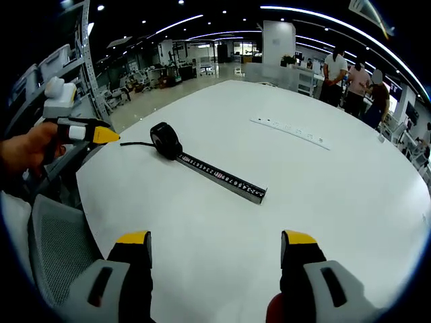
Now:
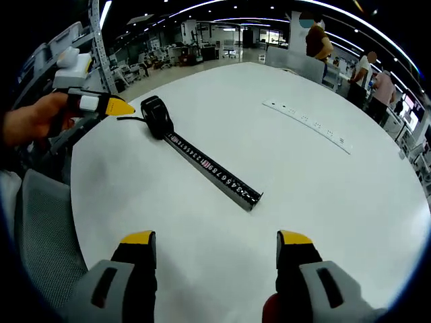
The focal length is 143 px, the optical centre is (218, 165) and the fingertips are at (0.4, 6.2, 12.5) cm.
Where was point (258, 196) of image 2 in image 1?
[264, 191]
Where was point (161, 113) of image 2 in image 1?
[171, 137]
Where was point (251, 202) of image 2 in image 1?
[260, 196]
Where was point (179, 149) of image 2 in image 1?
[192, 167]
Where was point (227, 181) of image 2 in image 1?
[238, 185]
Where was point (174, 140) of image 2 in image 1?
[186, 160]
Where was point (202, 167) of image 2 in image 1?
[216, 178]
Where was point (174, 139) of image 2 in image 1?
[186, 159]
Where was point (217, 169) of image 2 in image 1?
[229, 177]
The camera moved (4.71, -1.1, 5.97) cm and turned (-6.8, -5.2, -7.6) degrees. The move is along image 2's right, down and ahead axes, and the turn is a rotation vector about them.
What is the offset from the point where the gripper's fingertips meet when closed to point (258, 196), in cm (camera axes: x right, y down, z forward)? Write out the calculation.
Match in image 1: (264, 191)
Lens distortion: small
With the camera's turn undone = (264, 191) rotated by (6.8, 5.2, 7.6) degrees = (275, 181)
Shift in x = 275 - 258 = 17 px
Pixels from centre = 275 - 218 = 57 px
Depth = (focal length · move right - pixels from centre · move ahead) / shift = (143 · 4.71 - 57 · 5.97) / 17 = (673.53 - 340.29) / 17 = 333.24 / 17 = 19.6 cm
Right of the camera ≈ 5.9 cm
Down from the camera ≈ 4.4 cm
Offset = (right, down, depth) - fingertips = (5.9, 4.4, 19.6) - (0.4, 6.2, 12.5) = (5.5, -1.8, 7.1) cm
Between the fingers? no
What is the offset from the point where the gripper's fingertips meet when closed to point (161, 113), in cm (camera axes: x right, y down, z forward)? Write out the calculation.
Match in image 1: (171, 137)
Lens distortion: too large to triangulate
Depth by eye ≈ 26.3 cm
Right of the camera ≈ -11.7 cm
Down from the camera ≈ -10.8 cm
Offset = (right, down, depth) - fingertips = (-11.7, -10.8, 26.3) - (0.4, 6.2, 12.5) = (-12.1, -17.0, 13.8) cm
Between the fingers? no
